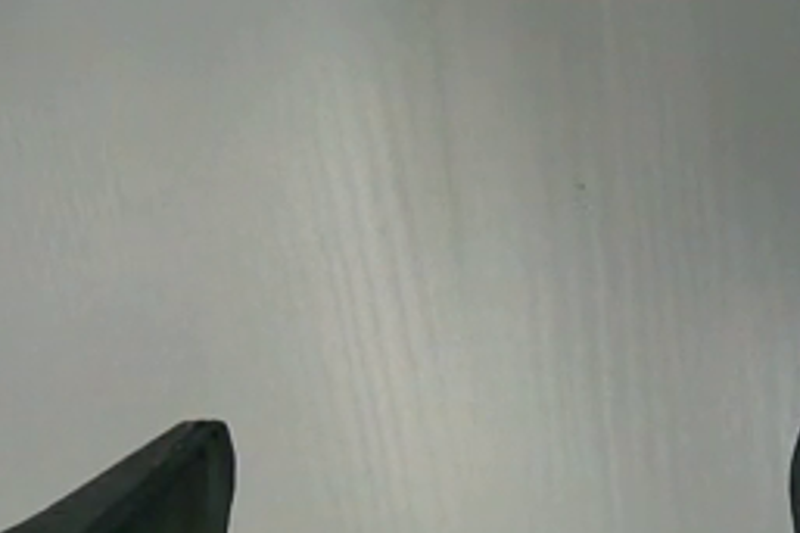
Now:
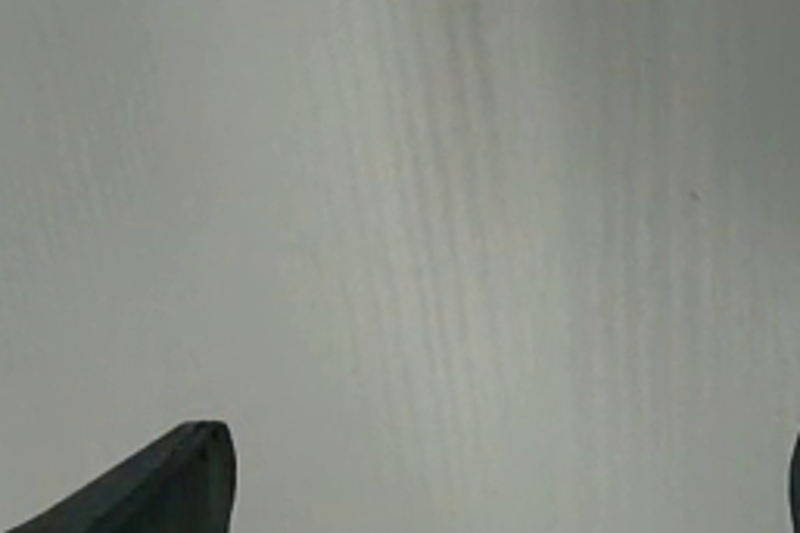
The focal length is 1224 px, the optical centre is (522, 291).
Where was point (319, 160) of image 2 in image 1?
[238, 176]
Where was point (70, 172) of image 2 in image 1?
[1, 203]
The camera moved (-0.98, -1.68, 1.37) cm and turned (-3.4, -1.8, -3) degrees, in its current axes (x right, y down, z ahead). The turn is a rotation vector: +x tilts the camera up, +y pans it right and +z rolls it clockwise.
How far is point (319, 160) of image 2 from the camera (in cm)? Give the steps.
Same point in image 1: (238, 176)
Lens distortion: small
With the camera's turn undone = (238, 176) rotated by (3.4, 1.8, 3) degrees = (285, 90)
Disparity in y = 90 - 160 = -70 px
Pixels from centre = 90 - 291 = -201 px
Depth = (focal length * move down - pixels from centre * move ahead) / disparity = (1224 * (-1.68) - (-201) * 1.37) / (-70) = (-2056.32 - (-275.37)) / (-70) = -1780.95 / (-70) = 25.4 cm
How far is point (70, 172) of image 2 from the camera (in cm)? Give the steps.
Same point in image 1: (1, 203)
Lens distortion: small
With the camera's turn undone = (1, 203) rotated by (3.4, 1.8, 3) degrees = (50, 105)
Disparity in y = 105 - 172 = -67 px
Pixels from centre = 105 - 291 = -186 px
Depth = (focal length * move down - pixels from centre * move ahead) / disparity = (1224 * (-1.68) - (-186) * 1.37) / (-67) = (-2056.32 - (-254.82)) / (-67) = -1801.5 / (-67) = 26.9 cm
